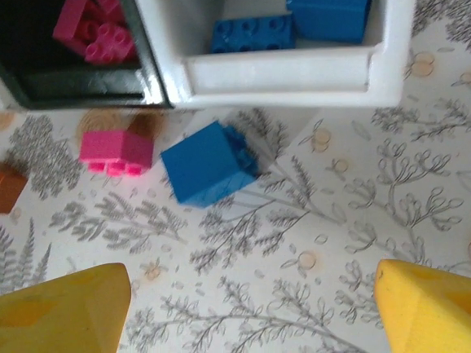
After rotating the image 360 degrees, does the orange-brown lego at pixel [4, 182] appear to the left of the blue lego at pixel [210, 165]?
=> Yes
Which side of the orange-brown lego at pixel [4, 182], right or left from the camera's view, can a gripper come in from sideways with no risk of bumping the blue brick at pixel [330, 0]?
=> Left
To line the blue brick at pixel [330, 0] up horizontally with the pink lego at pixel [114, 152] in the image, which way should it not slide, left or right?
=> Right
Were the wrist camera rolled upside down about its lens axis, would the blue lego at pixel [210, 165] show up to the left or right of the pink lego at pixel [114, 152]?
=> Left
